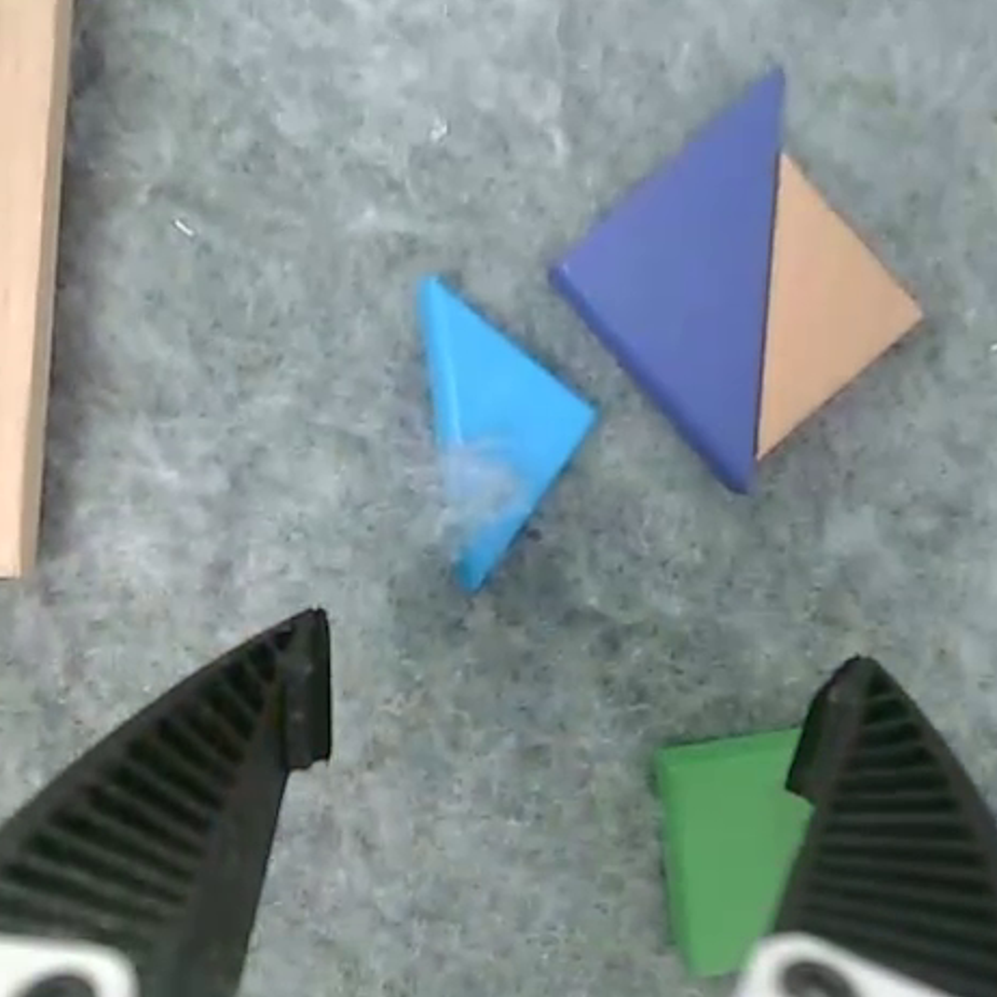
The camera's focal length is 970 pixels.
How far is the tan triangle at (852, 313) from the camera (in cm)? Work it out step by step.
Real size ≈ 2.4 cm
Opposite edges: (769, 307), (920, 319)
Size in the image = √((920 - 769)² + (319 - 307)²) = 151 px
Depth = focal length × real size / size in the image = 970 × 2.4 / 151 = 15.4 cm
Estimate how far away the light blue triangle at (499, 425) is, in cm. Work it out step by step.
Real size ≈ 2.5 cm
Opposite edges: (436, 435), (596, 411)
Size in the image = √((596 - 436)² + (435 - 411)²) = 162 px
Depth = focal length × real size / size in the image = 970 × 2.5 / 162 = 15.0 cm
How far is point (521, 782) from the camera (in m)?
0.159
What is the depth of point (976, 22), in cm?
16.0
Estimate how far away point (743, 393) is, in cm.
15.1
